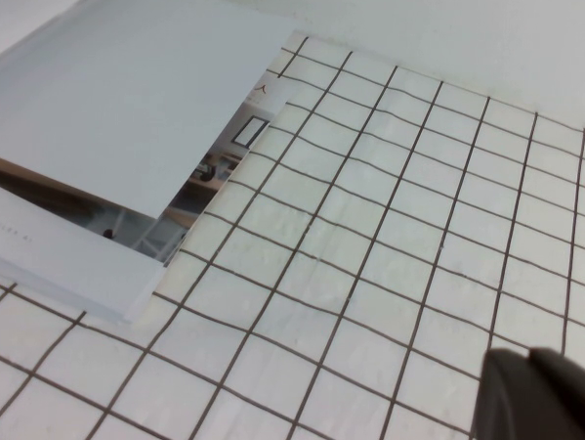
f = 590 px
what is distance of the spot at (208, 383) to the camera
[1] 71.1 inches [2] 13.1 inches [3] 23.0 inches [4] 40.4 inches
[2]
what is distance of the spot at (275, 297) to the camera
[1] 14.9 inches [2] 28.7 inches
[1]
what is distance of the spot at (166, 226) to the camera
[1] 5.5 inches [2] 11.0 inches [3] 15.5 inches [4] 7.8 inches
[3]
